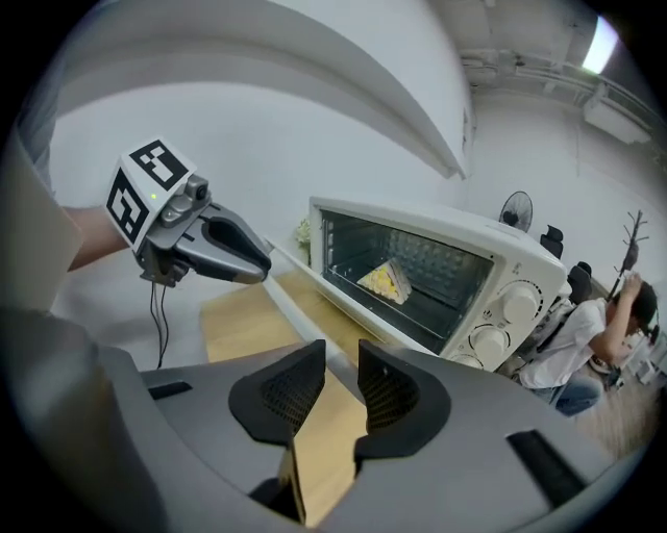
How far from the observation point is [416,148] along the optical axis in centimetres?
87.2

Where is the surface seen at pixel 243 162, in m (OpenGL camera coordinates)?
(-0.252, 0.268, -0.333)

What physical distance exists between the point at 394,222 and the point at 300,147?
424 millimetres

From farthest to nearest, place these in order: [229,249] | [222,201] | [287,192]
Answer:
[287,192] → [222,201] → [229,249]

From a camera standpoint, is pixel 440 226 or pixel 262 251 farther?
pixel 262 251

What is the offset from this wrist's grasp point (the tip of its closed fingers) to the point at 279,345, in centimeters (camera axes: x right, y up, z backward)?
(-11.9, -11.7, -19.4)

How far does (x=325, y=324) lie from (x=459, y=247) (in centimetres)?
31.2

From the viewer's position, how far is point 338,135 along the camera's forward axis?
19.09 inches

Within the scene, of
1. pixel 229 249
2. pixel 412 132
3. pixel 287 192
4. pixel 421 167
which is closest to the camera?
pixel 229 249

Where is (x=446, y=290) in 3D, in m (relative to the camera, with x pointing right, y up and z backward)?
(0.304, -0.074, -0.393)

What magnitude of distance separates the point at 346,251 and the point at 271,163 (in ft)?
1.096

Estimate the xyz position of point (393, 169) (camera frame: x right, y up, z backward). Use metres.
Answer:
(0.305, 0.540, -0.781)

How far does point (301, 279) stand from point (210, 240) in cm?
39.6

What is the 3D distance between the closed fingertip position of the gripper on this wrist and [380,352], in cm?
3.8

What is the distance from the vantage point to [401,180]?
2.887 feet

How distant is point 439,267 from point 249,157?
0.601 m

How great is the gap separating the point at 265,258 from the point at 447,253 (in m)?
0.430

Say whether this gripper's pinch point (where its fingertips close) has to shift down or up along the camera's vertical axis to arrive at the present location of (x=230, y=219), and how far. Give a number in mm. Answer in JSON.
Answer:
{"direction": "up", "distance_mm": 112}

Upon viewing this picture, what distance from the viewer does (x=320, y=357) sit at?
9.5 cm

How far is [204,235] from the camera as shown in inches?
5.27

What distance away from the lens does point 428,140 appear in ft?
2.862

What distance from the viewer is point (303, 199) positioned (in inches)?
19.84

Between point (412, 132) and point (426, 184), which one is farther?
point (426, 184)

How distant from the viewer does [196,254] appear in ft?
0.386

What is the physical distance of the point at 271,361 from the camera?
0.071 meters

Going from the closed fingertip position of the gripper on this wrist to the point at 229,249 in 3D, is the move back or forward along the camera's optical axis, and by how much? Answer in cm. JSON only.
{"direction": "forward", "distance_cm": 4.4}

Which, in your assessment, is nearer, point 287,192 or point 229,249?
point 229,249
